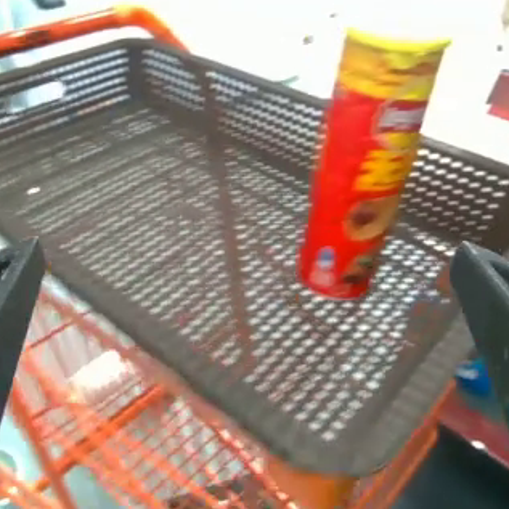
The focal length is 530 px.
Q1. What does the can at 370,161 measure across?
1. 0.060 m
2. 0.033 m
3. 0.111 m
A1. 1

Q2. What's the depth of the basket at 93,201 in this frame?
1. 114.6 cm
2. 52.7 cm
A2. 2

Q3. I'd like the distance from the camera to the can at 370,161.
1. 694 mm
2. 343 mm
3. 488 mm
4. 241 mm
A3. 2

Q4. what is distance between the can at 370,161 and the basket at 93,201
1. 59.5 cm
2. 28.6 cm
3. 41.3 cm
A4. 2

